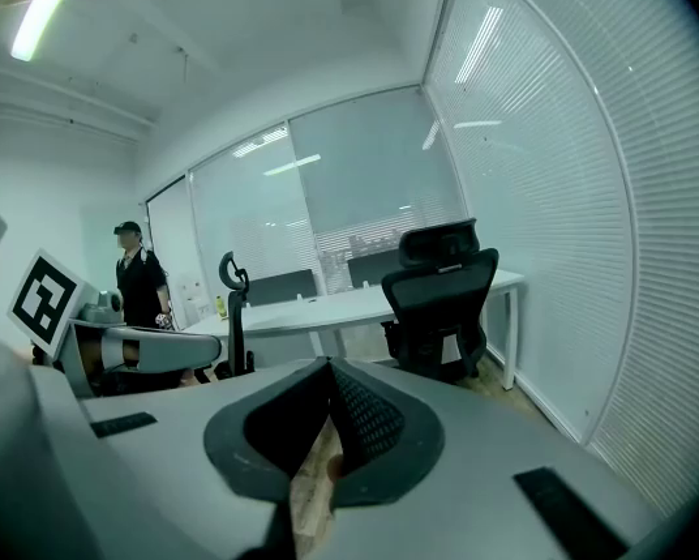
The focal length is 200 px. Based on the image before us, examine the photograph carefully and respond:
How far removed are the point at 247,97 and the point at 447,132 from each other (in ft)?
6.490

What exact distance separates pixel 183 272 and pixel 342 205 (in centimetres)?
199.2

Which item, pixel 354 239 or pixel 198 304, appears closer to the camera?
pixel 354 239

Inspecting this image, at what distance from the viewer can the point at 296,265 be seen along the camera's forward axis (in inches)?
63.72

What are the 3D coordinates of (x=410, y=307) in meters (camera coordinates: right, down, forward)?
(0.269, 0.123, 0.865)

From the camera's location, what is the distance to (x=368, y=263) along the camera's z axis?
1.537m

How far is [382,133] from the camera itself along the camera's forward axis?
4.457 ft

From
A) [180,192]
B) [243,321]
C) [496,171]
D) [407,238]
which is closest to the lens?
[407,238]

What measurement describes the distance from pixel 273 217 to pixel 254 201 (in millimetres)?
247

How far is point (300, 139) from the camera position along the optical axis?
4.646 feet

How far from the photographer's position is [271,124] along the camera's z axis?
4.563 ft

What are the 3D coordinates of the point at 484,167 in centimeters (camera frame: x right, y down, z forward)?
(87.0, -67.9, 100.8)

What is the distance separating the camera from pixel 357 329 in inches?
69.60

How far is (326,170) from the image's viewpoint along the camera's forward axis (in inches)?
57.23

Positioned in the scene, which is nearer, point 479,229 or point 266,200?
point 479,229

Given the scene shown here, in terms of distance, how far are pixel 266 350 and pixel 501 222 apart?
7.252 ft

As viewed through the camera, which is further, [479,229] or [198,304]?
[198,304]

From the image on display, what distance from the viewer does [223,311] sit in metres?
1.545

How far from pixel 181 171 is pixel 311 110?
1.616m

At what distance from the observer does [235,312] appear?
698mm

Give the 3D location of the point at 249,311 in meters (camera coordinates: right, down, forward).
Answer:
(-0.849, 0.283, 1.561)

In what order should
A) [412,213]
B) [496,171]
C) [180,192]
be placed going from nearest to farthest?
[496,171], [412,213], [180,192]

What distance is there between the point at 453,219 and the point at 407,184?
0.457 metres
